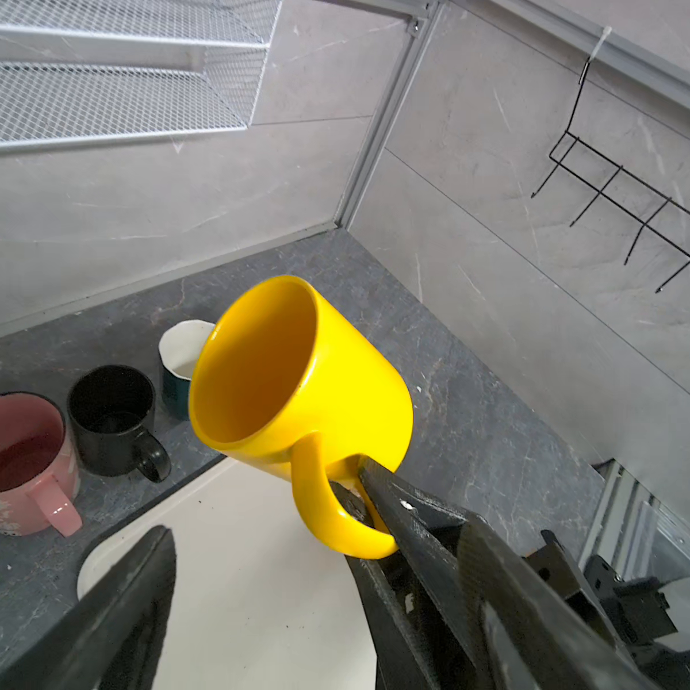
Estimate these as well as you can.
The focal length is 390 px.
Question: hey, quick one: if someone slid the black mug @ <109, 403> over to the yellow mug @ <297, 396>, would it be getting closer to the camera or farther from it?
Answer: closer

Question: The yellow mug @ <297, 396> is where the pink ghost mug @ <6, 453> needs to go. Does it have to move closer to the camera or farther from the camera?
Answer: closer

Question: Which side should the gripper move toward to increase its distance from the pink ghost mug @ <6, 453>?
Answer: right

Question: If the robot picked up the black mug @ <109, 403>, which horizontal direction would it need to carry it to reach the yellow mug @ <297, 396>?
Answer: right

